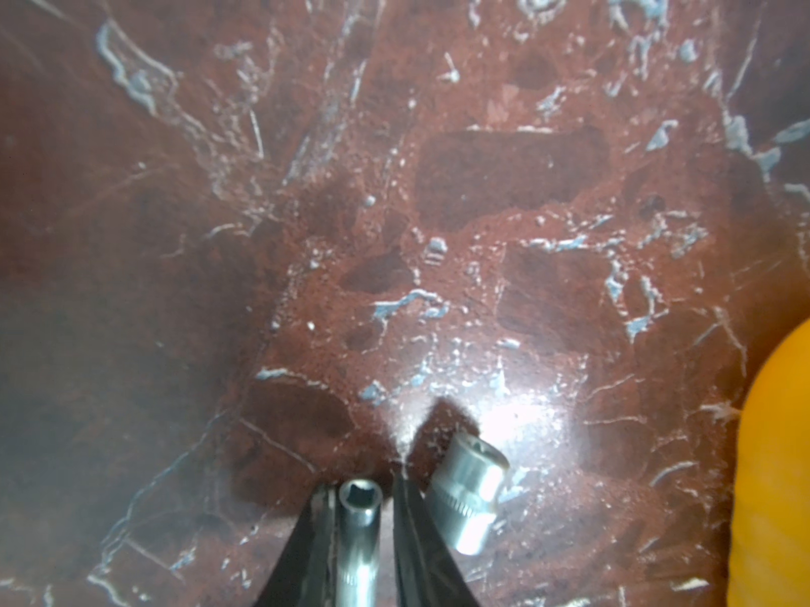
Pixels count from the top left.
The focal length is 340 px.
Is the stubby socket at 467,499 to your left, gripper-wise? (yes/no)
no
Are my finger tips less than 2 cm off from the slim socket at 357,526? (yes/no)
yes
